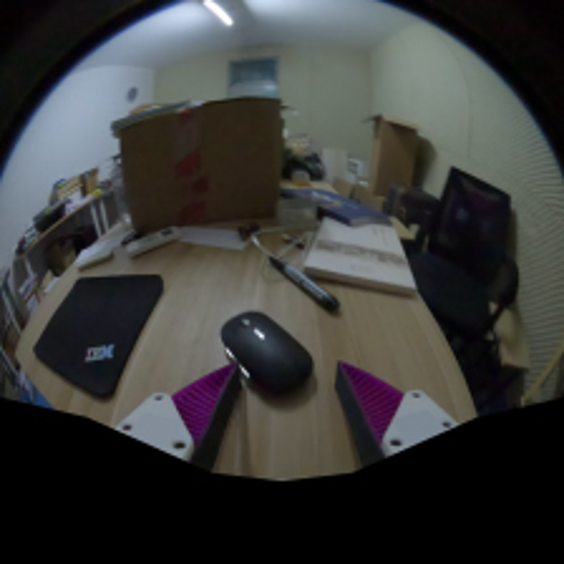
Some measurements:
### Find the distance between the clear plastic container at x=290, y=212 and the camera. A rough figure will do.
About 45 cm

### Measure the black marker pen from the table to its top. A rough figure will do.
About 2 cm

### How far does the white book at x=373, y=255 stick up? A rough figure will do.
About 2 cm

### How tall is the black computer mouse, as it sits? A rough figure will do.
About 3 cm

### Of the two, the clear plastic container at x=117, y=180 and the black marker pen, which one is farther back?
The clear plastic container

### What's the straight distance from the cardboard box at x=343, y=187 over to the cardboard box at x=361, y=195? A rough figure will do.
About 49 cm

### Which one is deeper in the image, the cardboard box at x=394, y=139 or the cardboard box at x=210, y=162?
The cardboard box at x=394, y=139

